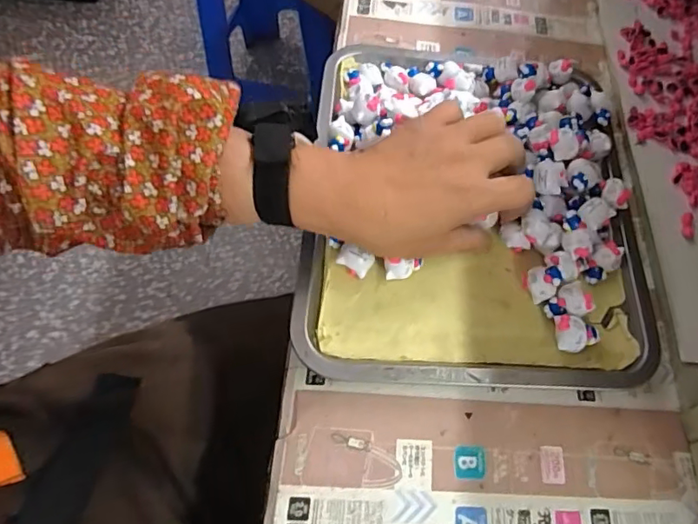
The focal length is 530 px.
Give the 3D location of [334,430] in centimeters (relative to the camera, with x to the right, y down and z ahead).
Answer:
(-0.7, 11.0, 36.0)

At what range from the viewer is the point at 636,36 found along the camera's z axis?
51.3 cm

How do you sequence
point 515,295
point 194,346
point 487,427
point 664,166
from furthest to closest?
point 194,346
point 664,166
point 515,295
point 487,427

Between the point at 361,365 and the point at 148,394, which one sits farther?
the point at 148,394

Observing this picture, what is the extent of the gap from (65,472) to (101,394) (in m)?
0.096

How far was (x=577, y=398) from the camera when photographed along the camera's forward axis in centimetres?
36.7

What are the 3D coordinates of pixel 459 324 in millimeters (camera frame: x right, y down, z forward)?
(83, 46, 388)

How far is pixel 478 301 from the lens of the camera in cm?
39.6

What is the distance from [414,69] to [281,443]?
0.334 m

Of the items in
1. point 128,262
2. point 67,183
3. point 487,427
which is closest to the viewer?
point 67,183

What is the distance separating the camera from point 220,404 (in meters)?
0.500

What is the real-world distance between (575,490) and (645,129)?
32.4 cm

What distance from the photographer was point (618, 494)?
0.338 meters

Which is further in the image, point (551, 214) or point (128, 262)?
point (128, 262)

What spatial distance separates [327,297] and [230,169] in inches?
4.56

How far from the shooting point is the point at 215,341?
526 mm

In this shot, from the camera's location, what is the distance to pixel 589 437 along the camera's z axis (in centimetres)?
35.3

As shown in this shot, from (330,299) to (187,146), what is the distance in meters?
0.144

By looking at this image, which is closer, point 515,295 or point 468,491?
point 468,491

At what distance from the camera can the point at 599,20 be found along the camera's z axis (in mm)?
550

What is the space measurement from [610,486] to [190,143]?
0.341m

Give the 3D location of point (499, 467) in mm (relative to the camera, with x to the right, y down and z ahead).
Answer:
(100, 135, 346)

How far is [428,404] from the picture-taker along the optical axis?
366mm
